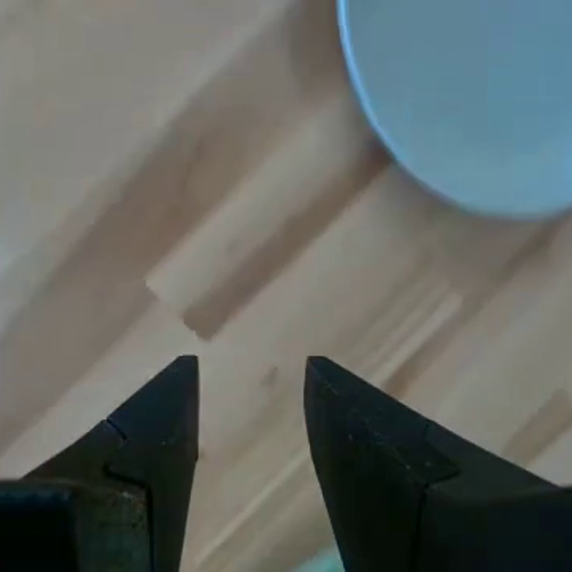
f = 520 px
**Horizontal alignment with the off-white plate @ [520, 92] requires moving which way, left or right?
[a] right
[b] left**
a

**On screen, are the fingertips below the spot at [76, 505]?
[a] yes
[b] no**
b

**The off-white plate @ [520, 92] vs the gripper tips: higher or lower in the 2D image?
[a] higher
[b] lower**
a

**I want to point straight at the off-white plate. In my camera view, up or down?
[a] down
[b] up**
b

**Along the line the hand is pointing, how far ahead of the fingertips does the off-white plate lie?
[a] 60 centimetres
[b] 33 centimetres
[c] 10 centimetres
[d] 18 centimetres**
d

